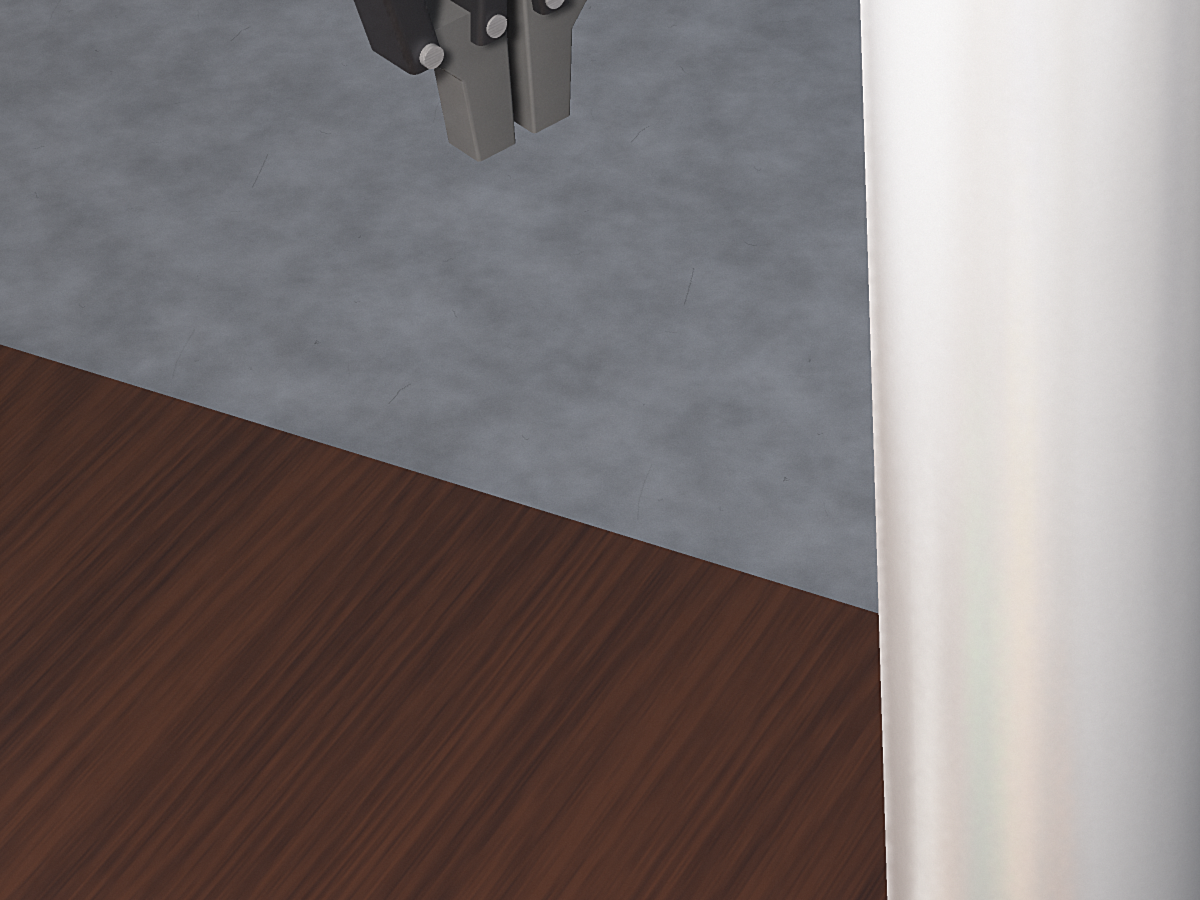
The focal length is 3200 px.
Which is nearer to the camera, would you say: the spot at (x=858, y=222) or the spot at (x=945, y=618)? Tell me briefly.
The spot at (x=945, y=618), I think.
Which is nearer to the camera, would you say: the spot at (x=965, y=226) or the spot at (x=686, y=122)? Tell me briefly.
The spot at (x=965, y=226), I think.
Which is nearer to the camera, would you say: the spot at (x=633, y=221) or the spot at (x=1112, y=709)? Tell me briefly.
The spot at (x=1112, y=709), I think.
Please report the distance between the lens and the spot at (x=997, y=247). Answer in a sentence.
That's 284 mm.
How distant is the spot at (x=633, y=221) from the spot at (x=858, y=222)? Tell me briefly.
Around 171 mm.
